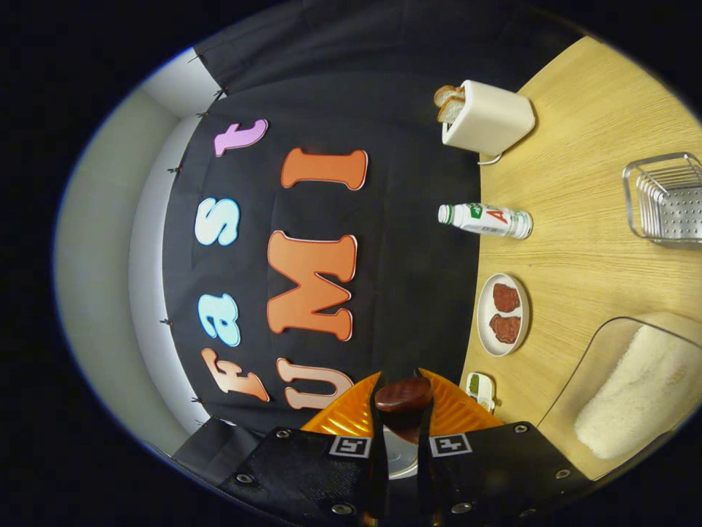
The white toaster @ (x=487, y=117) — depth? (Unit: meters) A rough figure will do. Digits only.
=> 0.29
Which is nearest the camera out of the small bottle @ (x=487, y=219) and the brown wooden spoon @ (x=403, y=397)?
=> brown wooden spoon
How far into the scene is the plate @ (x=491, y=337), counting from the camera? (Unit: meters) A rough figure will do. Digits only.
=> 0.47
